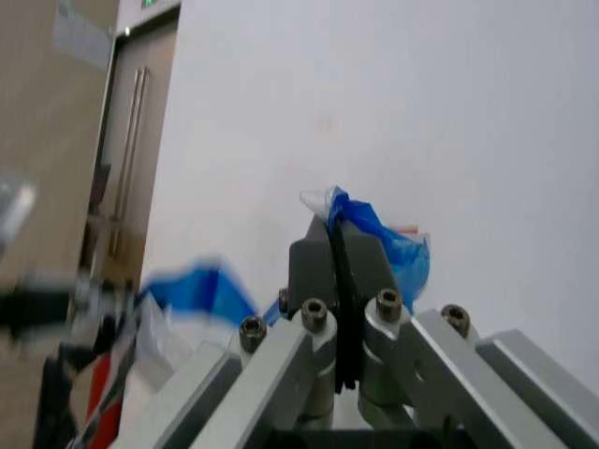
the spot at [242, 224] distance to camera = 74.1 centimeters
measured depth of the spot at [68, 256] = 195.5 centimeters
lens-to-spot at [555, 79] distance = 44.5 centimeters
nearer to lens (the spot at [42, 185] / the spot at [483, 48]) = the spot at [483, 48]
